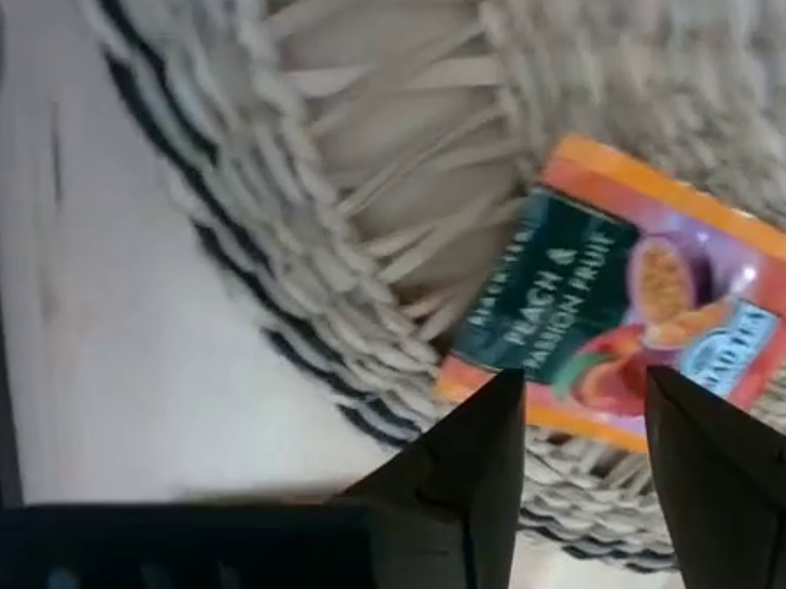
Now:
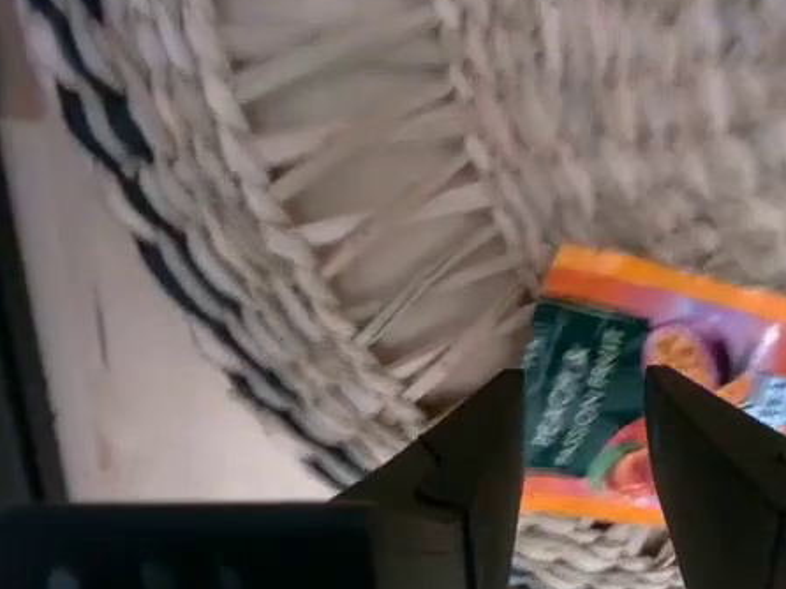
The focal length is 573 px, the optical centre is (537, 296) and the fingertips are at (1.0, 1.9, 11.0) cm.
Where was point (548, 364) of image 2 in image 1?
[533, 257]
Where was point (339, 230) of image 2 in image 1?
[334, 82]
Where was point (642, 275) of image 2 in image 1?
[639, 181]
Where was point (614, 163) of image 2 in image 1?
[629, 58]
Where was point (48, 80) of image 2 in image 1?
out of view
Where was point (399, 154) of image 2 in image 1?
[409, 6]
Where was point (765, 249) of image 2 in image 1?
[762, 175]
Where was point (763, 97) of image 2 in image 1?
out of view
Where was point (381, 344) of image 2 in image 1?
[363, 217]
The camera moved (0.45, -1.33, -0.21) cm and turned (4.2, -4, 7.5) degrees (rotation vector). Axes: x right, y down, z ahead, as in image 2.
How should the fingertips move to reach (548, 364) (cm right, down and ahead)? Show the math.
Match in image 1: (533, 257)
Lens distortion: small
Without the rotation = (533, 257) rotated by (-4.2, 4, -7.5) degrees = (571, 297)
Parallax in y = 297 − 364 = -67 px
Pixels from centre = 297 − 296 = 1 px
Depth = (focal length × move down − pixels from centre × move ahead) ÷ parallax = (573 × (-1.33) − 1 × (-0.21)) ÷ (-67) = (-762.09 − (-0.21)) ÷ (-67) = -761.88 ÷ (-67) = 11.4 cm
Right of the camera = (x − centre x) × depth ÷ focal length = (548 − 537) × 11.4 ÷ 573 = 0.2 cm
Down from the camera = (y − centre y) × depth ÷ focal length = (364 − 296) × 11.4 ÷ 573 = 1.4 cm
Offset = (right, down, depth) − fingertips = (0.2, 1.4, 11.4) − (1.0, 1.9, 11.0) = (-0.8, -0.5, 0.4) cm
Would the fingertips close on that exact spot? maybe
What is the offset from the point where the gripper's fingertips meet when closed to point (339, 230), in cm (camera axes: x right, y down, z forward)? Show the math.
Match in image 1: (334, 82)
Lens distortion: small
Without the rotation = (334, 82) rotated by (-4.2, 4, -7.5) degrees = (360, 157)
Parallax in y = 157 − 230 = -73 px
Pixels from centre = 157 − 296 = -139 px
Depth = (focal length × move down − pixels from centre × move ahead) ÷ parallax = (573 × (-1.33) − (-139) × (-0.21)) ÷ (-73) = (-762.09 − 29.19) ÷ (-73) = -791.28 ÷ (-73) = 10.8 cm
Right of the camera = (x − centre x) × depth ÷ focal length = (339 − 537) × 10.8 ÷ 573 = -3.7 cm
Down from the camera = (y − centre y) × depth ÷ focal length = (230 − 296) × 10.8 ÷ 573 = -1.2 cm
Offset = (right, down, depth) − fingertips = (-3.7, -1.2, 10.8) − (1.0, 1.9, 11.0) = (-4.7, -3.1, -0.2) cm
Would the fingertips close on that exact spot? no
